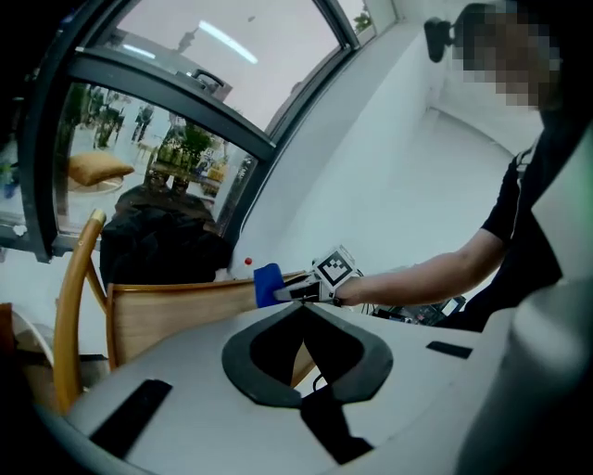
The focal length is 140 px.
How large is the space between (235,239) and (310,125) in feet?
2.12

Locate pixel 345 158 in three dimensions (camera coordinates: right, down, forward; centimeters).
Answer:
(17.3, -28.8, 46.7)

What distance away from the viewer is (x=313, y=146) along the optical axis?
0.49 meters

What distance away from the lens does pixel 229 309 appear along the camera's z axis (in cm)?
29.5

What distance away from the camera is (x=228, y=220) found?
0.74 meters

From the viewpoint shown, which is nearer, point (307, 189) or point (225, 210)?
point (307, 189)

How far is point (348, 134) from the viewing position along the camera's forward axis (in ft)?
1.40

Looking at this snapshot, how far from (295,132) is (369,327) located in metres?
0.69

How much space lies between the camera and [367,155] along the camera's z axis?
1.415 ft

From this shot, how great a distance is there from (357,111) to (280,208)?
0.48 meters

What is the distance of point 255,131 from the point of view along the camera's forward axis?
1.531ft

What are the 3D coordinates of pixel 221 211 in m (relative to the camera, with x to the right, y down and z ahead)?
(-0.464, -0.150, 0.782)

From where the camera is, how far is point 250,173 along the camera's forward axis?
0.65m

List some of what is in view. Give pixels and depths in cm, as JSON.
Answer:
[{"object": "cloth", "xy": [268, 282], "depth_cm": 31.7}]

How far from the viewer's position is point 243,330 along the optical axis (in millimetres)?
61

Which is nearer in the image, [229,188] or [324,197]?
[324,197]

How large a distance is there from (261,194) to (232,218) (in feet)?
0.78

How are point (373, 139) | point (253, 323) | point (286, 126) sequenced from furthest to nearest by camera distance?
point (286, 126)
point (373, 139)
point (253, 323)
